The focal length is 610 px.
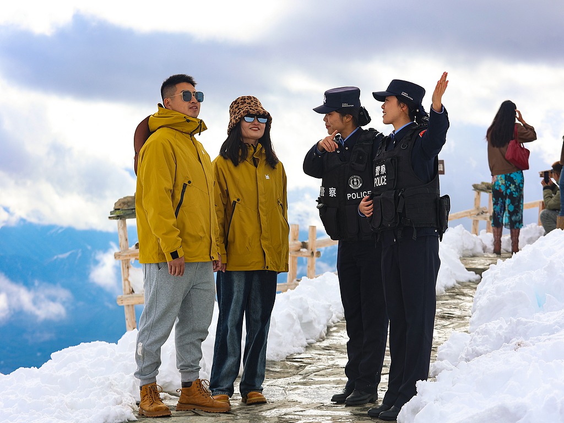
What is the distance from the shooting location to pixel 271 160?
454 centimetres

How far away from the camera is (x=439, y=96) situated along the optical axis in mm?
3561

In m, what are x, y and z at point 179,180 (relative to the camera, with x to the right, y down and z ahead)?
(-0.68, -0.20, 4.06)

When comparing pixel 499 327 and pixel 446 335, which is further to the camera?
pixel 446 335

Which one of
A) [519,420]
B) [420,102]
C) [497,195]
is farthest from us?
[497,195]

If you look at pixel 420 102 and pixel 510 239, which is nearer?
pixel 420 102

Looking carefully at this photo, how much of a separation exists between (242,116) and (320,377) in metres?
2.35

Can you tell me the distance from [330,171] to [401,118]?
0.71 metres

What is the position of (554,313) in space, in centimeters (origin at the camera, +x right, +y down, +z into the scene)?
(196, 73, 438)

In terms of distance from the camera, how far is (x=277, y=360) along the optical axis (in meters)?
5.90

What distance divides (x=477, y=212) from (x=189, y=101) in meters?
12.0

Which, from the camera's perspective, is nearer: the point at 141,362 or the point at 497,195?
the point at 141,362

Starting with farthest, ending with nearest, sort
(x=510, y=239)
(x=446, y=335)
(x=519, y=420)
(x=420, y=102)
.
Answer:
(x=510, y=239)
(x=446, y=335)
(x=420, y=102)
(x=519, y=420)

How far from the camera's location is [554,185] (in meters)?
10.8

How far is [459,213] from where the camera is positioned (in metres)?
14.9

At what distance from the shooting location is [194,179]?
4129 mm

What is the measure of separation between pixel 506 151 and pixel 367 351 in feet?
19.7

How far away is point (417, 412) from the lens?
3408 mm

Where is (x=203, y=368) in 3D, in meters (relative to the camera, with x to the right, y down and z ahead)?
(-0.66, 1.32, 5.12)

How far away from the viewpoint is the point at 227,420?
391cm

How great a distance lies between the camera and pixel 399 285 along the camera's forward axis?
384 centimetres

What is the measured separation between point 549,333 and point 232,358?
2.19 meters

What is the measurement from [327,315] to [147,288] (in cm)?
359
